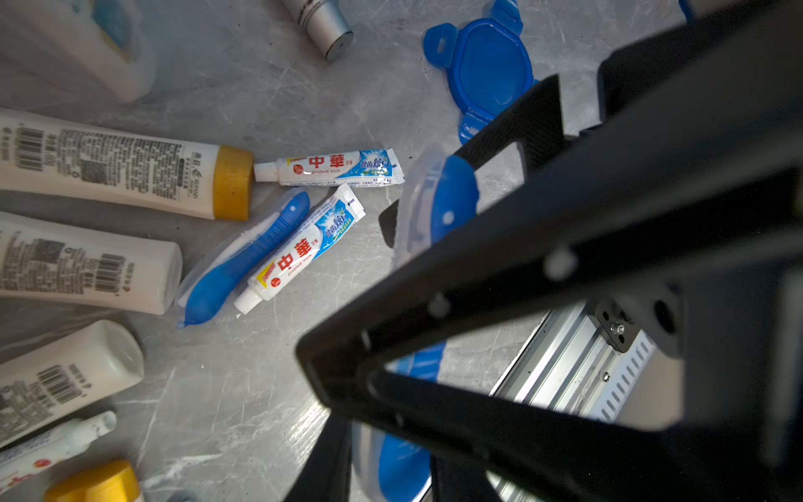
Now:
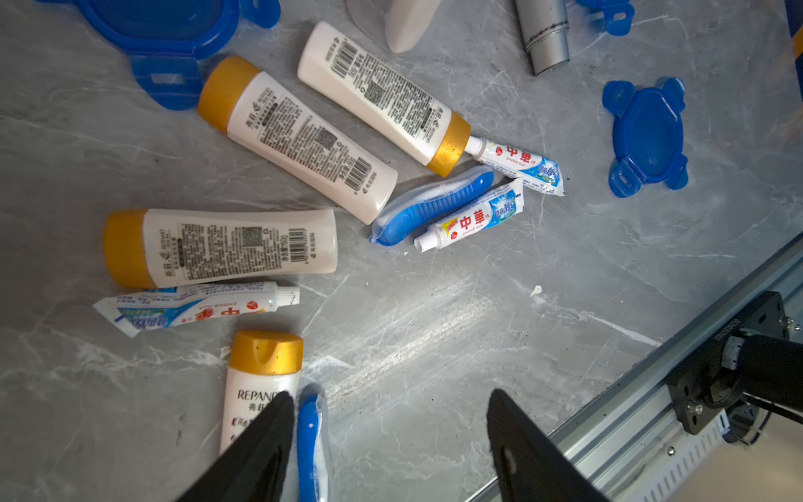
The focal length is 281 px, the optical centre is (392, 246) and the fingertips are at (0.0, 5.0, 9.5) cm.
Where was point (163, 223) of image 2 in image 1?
out of view
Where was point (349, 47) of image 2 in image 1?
[31, 133]
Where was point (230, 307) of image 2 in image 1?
[13, 478]
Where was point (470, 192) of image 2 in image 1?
[285, 224]
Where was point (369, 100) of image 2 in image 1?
[92, 182]
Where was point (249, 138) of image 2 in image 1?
out of view
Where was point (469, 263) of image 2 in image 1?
[320, 293]
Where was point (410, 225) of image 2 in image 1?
[220, 291]
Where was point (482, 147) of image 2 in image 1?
[277, 171]
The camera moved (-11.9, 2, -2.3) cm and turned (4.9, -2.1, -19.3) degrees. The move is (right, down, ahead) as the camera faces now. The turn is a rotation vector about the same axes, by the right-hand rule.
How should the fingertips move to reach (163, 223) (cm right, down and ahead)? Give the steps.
In image 1: out of view, so can't triangulate
Depth ≈ 15.0 cm
Right of the camera = (x − centre x) × depth ÷ focal length = (163 − 392) × 15.0 ÷ 281 = -12.2 cm
Down from the camera = (y − centre y) × depth ÷ focal length = (223 − 246) × 15.0 ÷ 281 = -1.2 cm
Offset = (right, down, depth) − fingertips = (-12.2, -1.2, 15.0) − (0.0, 5.0, 9.5) = (-12.2, -6.2, 5.5) cm
Between the fingers? no
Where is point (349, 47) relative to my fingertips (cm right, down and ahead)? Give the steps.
In image 1: (31, 133)
Lens distortion: small
With the camera's turn undone = (31, 133) rotated by (-4.9, 2.1, 19.3) degrees = (120, 63)
Shift in x = 120 − 349 = -229 px
Pixels from centre = 120 − 392 = -272 px
Depth = (focal length × move right − pixels from centre × move ahead) ÷ shift = (281 × (-11.9) − (-272) × (-2.3)) ÷ (-229) = (-3343.9 − 625.6) ÷ (-229) = -3969.5 ÷ (-229) = 17.3 cm
Right of the camera ≈ -2.6 cm
Down from the camera ≈ -11.5 cm
Offset = (right, down, depth) − fingertips = (-2.6, -11.5, 17.3) − (0.0, 5.0, 9.5) = (-2.6, -16.5, 7.8) cm
Between the fingers? no
